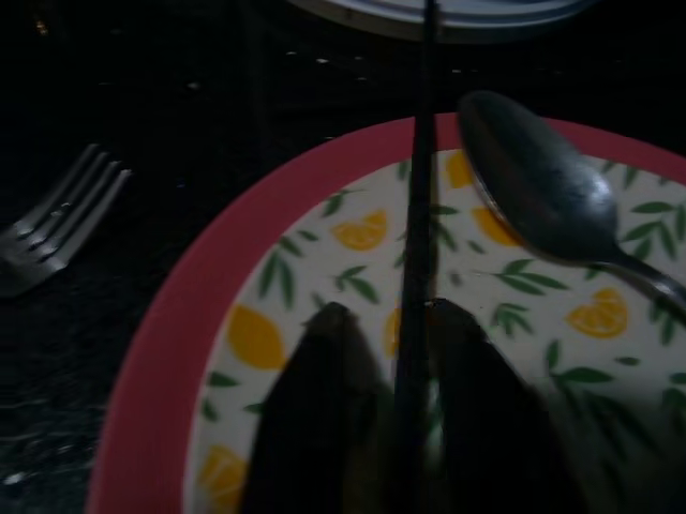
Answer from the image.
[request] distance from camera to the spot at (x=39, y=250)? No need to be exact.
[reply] around 12 centimetres
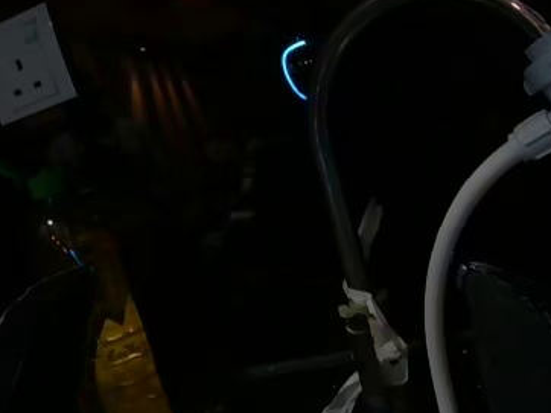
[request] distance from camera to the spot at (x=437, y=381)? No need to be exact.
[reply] around 37 centimetres
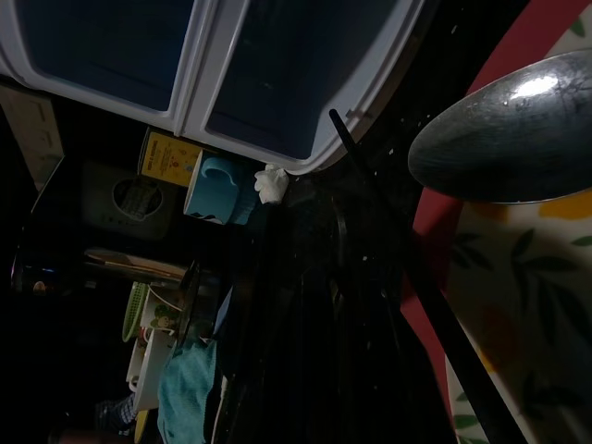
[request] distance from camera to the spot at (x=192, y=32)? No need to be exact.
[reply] around 22 centimetres
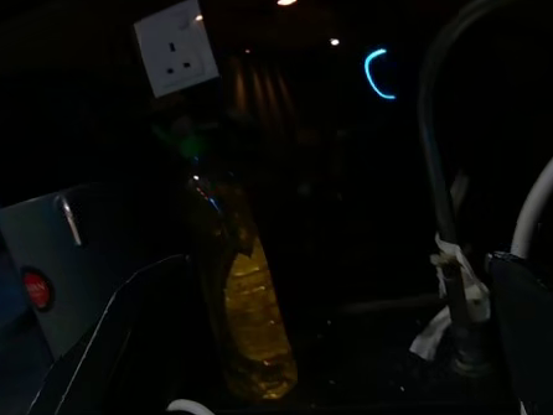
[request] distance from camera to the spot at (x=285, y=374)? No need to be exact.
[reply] around 48 centimetres
